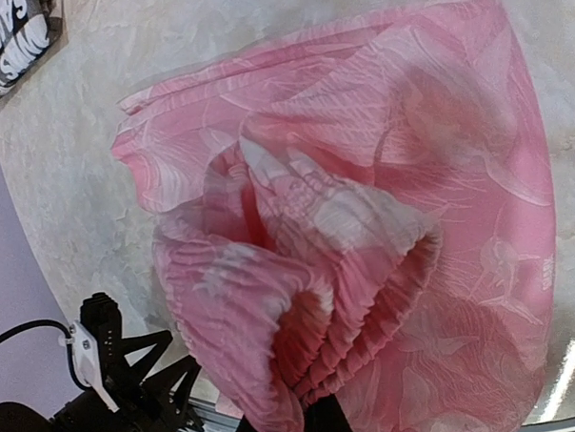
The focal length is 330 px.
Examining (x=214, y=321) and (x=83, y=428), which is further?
(x=83, y=428)

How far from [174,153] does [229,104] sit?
60 millimetres

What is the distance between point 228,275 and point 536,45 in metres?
0.188

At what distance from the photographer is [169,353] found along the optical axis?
1.164 ft

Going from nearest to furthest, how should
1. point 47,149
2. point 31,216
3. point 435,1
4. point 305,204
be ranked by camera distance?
point 305,204, point 435,1, point 47,149, point 31,216

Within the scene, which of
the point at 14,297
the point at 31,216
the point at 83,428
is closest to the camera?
the point at 83,428

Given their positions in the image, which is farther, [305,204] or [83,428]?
[83,428]

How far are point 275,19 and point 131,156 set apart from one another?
164 millimetres

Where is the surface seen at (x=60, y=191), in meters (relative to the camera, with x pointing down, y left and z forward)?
(-0.029, 0.272, 0.324)

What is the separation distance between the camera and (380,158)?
0.179 metres

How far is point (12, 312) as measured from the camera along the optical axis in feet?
1.355

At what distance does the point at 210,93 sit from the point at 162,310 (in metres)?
0.234

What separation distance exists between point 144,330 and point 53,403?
377 mm

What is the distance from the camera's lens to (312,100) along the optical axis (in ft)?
0.589

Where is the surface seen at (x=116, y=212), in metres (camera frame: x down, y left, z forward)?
(-0.003, 0.168, 0.290)

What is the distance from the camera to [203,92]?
20.4 cm

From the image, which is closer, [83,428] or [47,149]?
[83,428]

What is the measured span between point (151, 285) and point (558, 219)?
35.3 centimetres

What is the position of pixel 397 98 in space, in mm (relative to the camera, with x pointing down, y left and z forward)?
(-65, -62, 167)

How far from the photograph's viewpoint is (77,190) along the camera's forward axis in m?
0.307

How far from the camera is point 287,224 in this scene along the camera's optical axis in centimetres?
11.7

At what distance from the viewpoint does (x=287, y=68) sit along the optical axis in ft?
0.588

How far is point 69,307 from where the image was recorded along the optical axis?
1.465 ft
